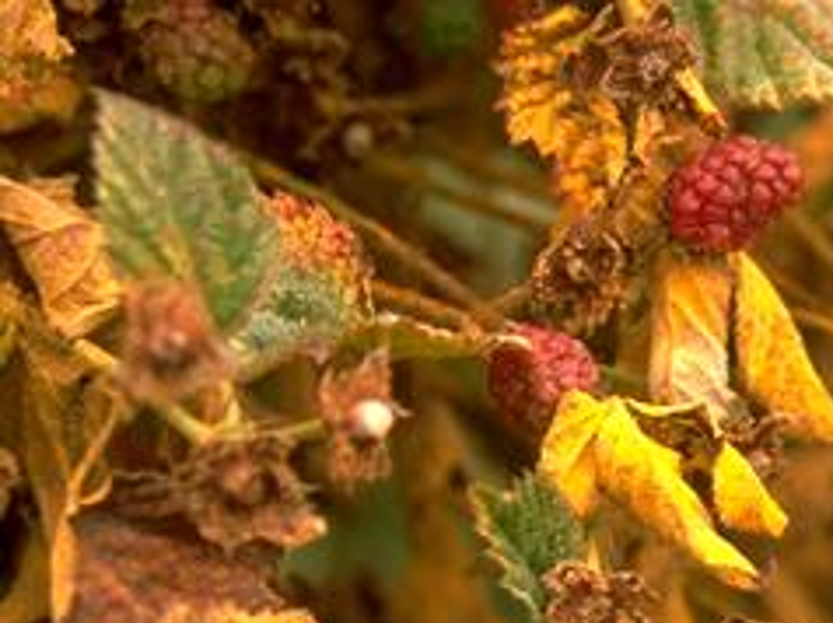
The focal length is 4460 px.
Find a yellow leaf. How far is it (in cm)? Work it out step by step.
Location: (635, 481)
Endpoints: (554, 418), (757, 582)
Size in pixels = √((757 - 554)² + (582 - 418)²) = 261 px
Actual size ≈ 3.6 cm
Depth = focal length · actual size / size in pixels = 4460 · 3.6 / 261 = 61.5 cm
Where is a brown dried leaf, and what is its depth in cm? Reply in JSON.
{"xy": [176, 596], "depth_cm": 57.7}
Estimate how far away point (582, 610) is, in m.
0.61
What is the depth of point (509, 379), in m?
0.63
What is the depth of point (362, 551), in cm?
83.1
